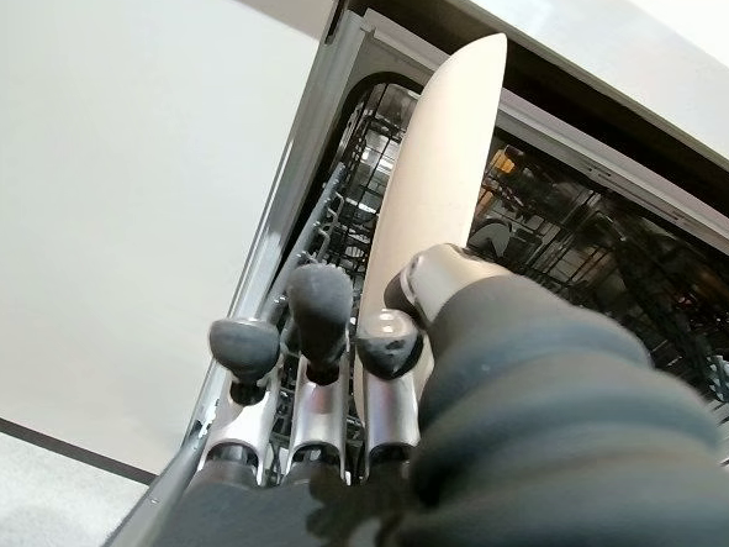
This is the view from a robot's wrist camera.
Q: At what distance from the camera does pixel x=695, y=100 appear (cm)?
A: 23.0 centimetres
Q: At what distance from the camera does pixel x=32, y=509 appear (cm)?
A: 49.0 centimetres
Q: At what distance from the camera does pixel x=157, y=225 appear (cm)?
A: 33.7 centimetres
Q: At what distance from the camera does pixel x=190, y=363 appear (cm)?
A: 43.2 centimetres
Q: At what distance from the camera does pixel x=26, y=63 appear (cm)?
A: 27.2 centimetres
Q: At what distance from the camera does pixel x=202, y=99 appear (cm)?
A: 27.8 centimetres
